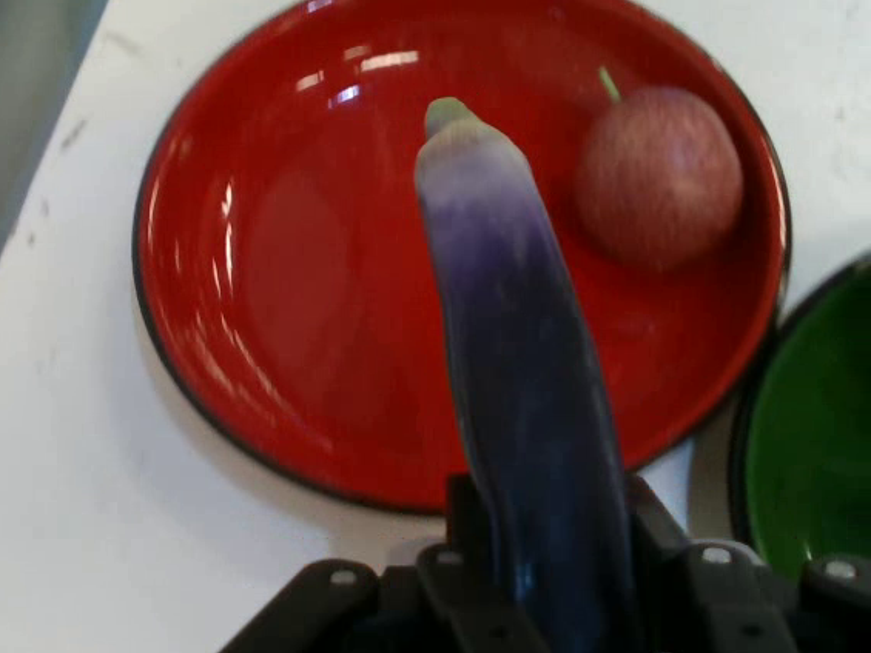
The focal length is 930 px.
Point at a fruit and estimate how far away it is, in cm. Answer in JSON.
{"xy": [659, 177], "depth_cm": 32.6}
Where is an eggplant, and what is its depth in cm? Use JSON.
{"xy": [524, 415], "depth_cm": 15.5}
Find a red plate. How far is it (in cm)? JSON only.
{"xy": [272, 291], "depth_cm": 38.1}
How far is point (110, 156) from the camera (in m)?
0.416
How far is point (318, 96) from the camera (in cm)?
41.1
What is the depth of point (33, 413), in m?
0.370
